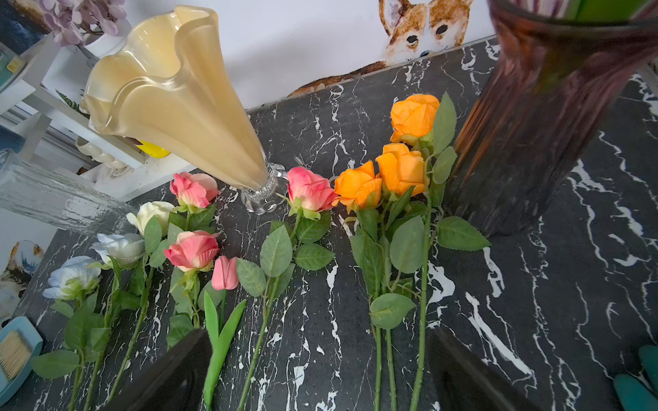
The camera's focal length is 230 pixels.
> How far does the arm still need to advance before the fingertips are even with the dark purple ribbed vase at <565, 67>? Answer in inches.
Approximately 2.5in.
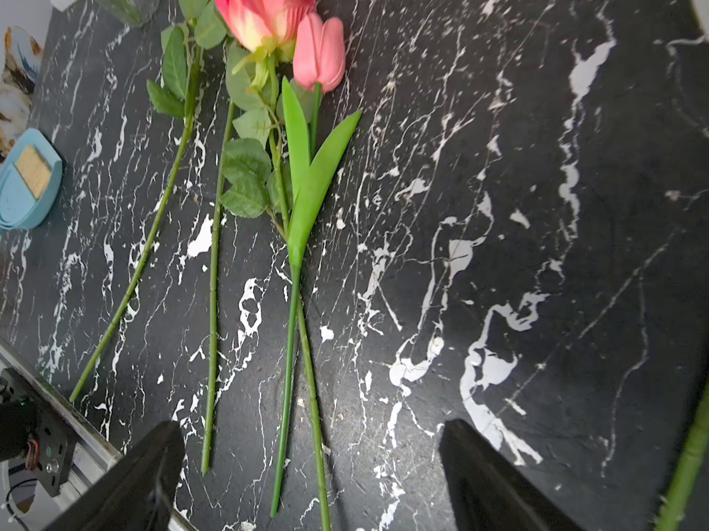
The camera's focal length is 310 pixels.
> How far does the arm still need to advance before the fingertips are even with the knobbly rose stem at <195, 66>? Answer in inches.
Approximately 11.3in.
